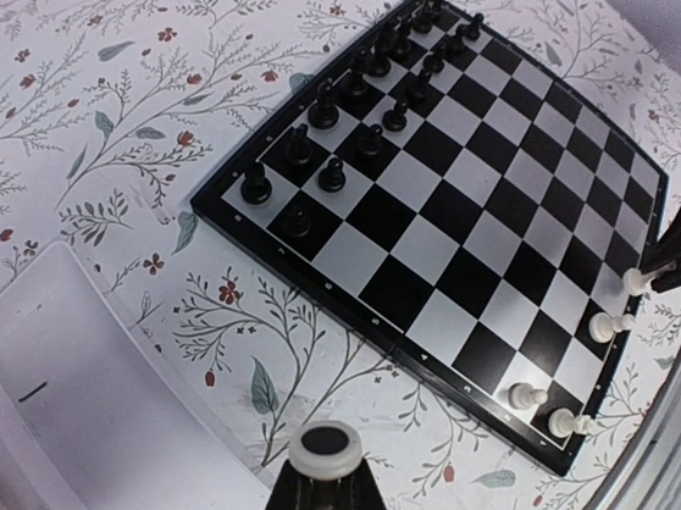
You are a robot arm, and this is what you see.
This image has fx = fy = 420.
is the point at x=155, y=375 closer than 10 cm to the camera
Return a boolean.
False
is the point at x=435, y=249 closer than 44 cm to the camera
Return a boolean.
True
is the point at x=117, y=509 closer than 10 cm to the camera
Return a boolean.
False
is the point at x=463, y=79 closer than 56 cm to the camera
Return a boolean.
True
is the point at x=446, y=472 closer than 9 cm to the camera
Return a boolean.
False
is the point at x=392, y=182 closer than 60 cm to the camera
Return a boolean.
True
